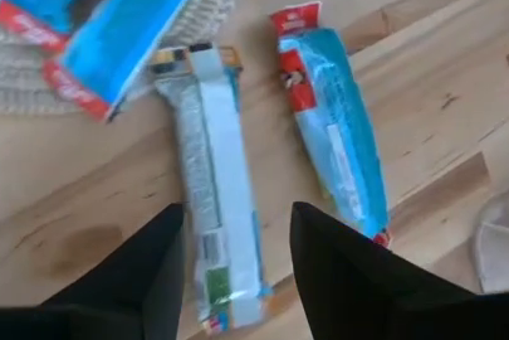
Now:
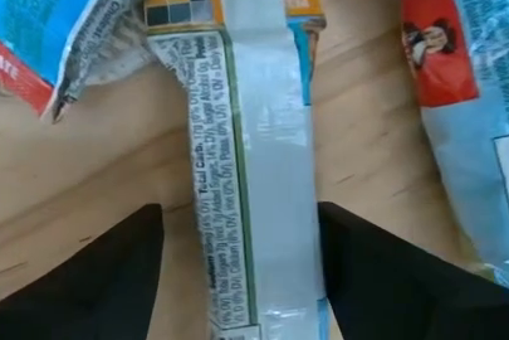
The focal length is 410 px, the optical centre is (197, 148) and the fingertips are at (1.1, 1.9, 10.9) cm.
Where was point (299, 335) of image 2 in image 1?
[243, 230]
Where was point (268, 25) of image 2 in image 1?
[215, 72]
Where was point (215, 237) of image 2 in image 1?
[197, 182]
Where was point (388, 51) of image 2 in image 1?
[276, 82]
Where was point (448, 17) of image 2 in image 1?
[300, 67]
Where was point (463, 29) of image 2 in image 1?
[307, 73]
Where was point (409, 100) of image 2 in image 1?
[288, 108]
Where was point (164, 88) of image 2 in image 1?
[158, 106]
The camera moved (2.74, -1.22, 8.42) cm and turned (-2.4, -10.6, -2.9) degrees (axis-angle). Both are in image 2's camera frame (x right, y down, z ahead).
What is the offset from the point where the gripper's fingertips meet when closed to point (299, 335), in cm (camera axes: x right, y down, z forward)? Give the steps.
In image 1: (243, 230)
Lens distortion: small
Corrected for the turn = (243, 230) rotated by (2.4, 10.6, 2.9) degrees = (318, 219)
Disparity in y = 219 - 335 = -116 px
Pixels from centre = 219 - 148 = 71 px
Depth = (focal length * move down - pixels from centre * move ahead) / disparity = (410 * (-1.22) - 71 * 8.42) / (-116) = (-500.2 - 597.82) / (-116) = -1098.02 / (-116) = 9.5 cm
Right of the camera = (x - centre x) * depth / focal length = (299 - 197) * 9.5 / 410 = 2.4 cm
Down from the camera = (y - centre y) * depth / focal length = (335 - 148) * 9.5 / 410 = 4.3 cm
Offset = (right, down, depth) - fingertips = (2.4, 4.3, 9.5) - (1.1, 1.9, 10.9) = (1.3, 2.4, -1.4) cm
Between the fingers? no
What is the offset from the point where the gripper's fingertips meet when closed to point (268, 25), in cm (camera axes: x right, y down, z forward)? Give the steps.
In image 1: (215, 72)
Lens distortion: small
Corrected for the turn = (215, 72) rotated by (2.4, 10.6, 2.9) degrees = (297, 55)
Disparity in y = 55 - 25 = 30 px
Pixels from centre = 55 - 148 = -93 px
Depth = (focal length * move down - pixels from centre * move ahead) / disparity = (410 * (-1.22) - (-93) * 8.42) / 30 = (-500.2 - (-783.06)) / 30 = 282.86 / 30 = 9.4 cm
Right of the camera = (x - centre x) * depth / focal length = (268 - 197) * 9.4 / 410 = 1.6 cm
Down from the camera = (y - centre y) * depth / focal length = (25 - 148) * 9.4 / 410 = -2.8 cm
Offset = (right, down, depth) - fingertips = (1.6, -2.8, 9.4) - (1.1, 1.9, 10.9) = (0.5, -4.7, -1.5) cm
Between the fingers? no
